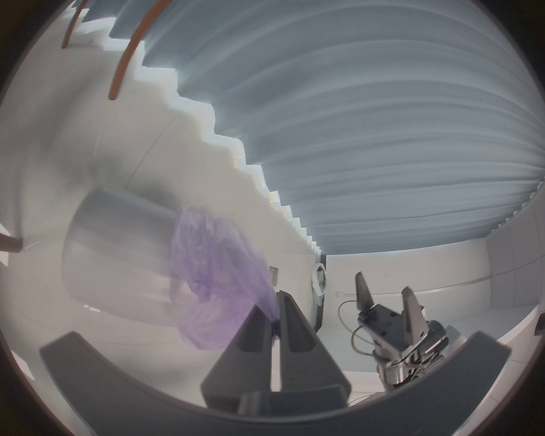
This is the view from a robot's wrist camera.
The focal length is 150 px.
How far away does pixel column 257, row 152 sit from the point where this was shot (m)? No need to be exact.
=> 0.61m.
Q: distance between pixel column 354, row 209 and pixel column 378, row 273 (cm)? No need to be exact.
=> 134cm.
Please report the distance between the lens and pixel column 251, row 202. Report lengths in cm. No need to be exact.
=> 76cm.
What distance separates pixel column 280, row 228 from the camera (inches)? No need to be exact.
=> 39in.
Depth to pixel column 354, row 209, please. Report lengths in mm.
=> 889mm.
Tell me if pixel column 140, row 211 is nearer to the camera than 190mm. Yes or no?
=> No.
